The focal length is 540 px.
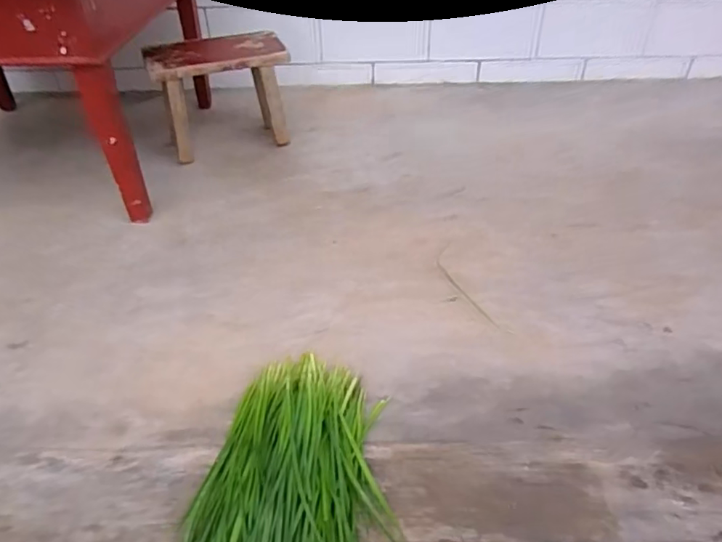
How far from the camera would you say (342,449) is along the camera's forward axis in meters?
0.568

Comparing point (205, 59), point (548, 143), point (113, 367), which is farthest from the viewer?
point (548, 143)

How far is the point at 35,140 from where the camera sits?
1.286 metres

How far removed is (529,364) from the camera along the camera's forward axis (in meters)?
0.700

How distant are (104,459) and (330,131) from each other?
2.775 feet

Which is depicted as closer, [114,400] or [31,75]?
[114,400]

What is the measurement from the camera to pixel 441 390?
0.660 m

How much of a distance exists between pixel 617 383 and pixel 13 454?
0.725 m

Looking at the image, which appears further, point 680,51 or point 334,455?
point 680,51

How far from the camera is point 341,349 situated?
0.709m

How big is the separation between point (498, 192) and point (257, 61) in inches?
21.23

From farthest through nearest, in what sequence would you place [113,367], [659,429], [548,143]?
[548,143], [113,367], [659,429]

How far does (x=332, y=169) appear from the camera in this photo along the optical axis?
1119 mm

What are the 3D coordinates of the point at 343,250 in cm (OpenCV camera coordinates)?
(-2.9, -3.4, 88.0)

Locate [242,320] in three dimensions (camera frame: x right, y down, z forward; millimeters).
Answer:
(-168, 71, 765)

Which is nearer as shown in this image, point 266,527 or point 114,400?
point 266,527

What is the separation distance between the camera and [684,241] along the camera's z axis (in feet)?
2.925

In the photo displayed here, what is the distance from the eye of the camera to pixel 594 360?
70.6 cm

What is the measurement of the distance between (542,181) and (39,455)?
948 mm

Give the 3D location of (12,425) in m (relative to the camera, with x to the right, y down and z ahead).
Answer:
(-0.424, 0.188, 0.653)

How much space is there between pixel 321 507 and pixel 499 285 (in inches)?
17.30

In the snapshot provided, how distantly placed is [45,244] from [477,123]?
3.040 ft

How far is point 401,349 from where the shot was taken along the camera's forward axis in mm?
708
